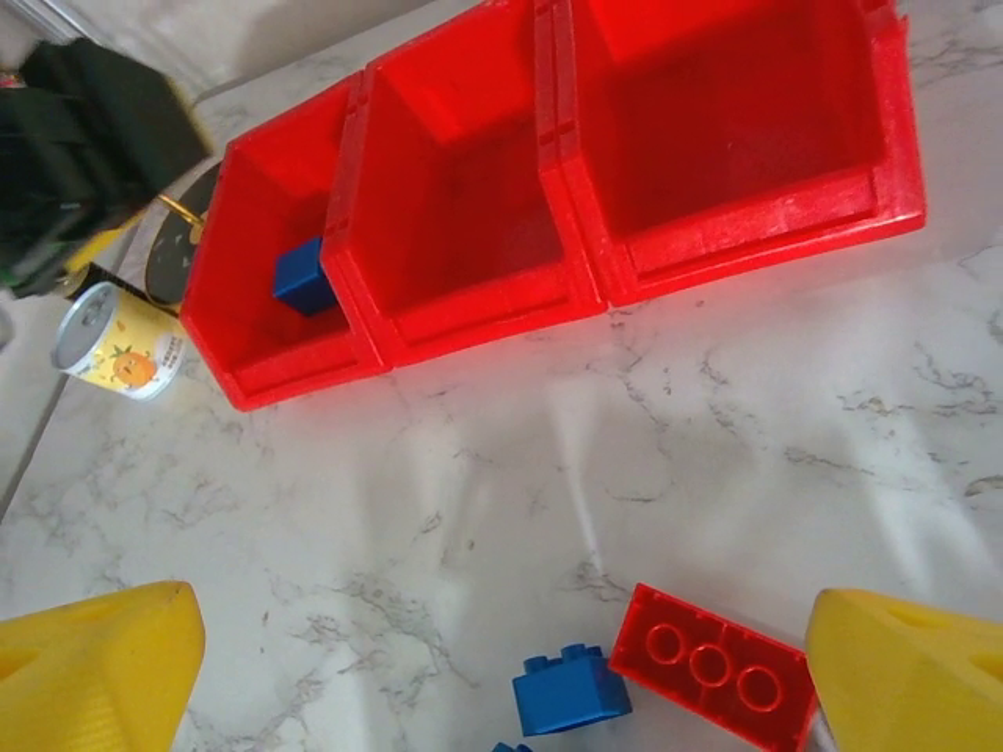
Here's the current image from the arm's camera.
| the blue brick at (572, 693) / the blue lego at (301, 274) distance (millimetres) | 289 |
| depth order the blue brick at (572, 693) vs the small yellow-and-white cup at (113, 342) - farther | small yellow-and-white cup |
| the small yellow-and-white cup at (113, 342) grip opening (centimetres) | 10.0 |
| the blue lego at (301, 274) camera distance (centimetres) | 38.7 |
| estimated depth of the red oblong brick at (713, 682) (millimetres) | 203 |
